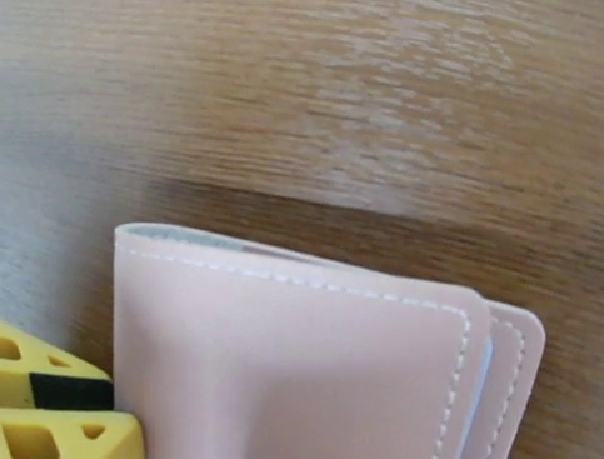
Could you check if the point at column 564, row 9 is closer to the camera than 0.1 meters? yes
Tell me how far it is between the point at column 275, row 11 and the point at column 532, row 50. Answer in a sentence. The actual distance between the point at column 275, row 11 and the point at column 532, row 50 is close to 0.047 meters.
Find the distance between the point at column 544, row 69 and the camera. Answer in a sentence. The distance between the camera and the point at column 544, row 69 comes out to 0.078 meters.
